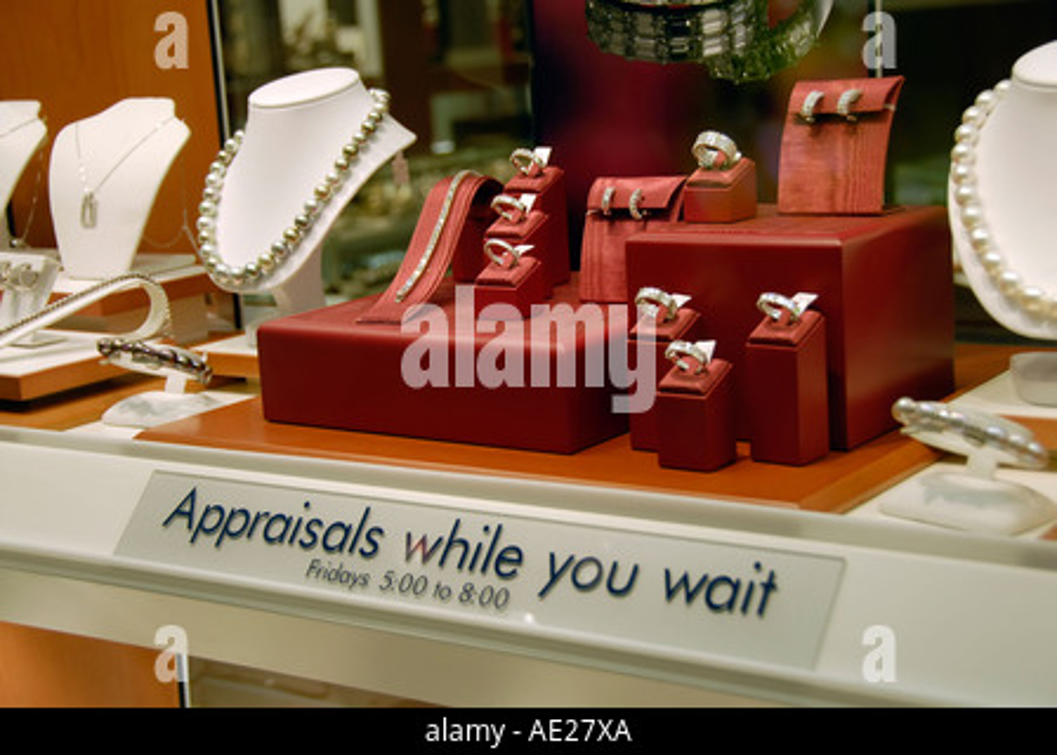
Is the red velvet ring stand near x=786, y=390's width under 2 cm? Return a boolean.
False
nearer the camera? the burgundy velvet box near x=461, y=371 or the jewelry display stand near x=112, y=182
The burgundy velvet box.
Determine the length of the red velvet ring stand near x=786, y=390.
7.0 cm.
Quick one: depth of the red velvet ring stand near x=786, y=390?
98.6 cm.
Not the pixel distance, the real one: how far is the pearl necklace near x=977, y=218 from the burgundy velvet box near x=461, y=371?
26.5 cm.
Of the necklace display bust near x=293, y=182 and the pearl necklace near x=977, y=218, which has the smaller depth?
The pearl necklace.
